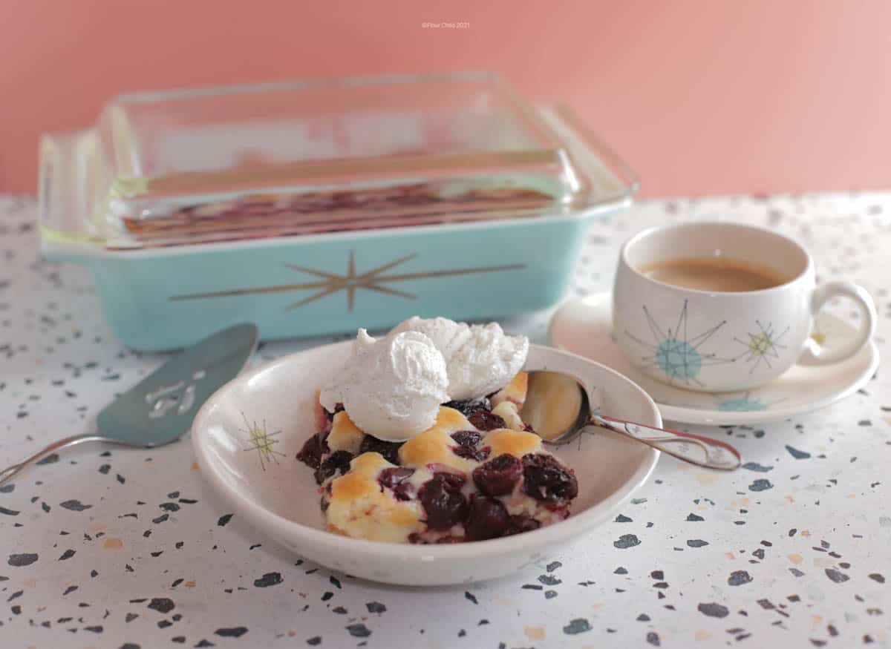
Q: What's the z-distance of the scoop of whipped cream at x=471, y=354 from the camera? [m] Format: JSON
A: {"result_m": 0.557}
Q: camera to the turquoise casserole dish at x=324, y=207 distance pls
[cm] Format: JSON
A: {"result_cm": 65.3}
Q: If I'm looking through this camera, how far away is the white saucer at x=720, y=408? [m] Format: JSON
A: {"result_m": 0.596}
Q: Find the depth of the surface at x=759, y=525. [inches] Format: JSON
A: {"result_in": 21.6}
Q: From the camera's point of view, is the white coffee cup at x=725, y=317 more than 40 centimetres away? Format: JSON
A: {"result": true}
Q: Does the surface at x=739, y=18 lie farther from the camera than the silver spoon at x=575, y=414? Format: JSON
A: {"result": true}
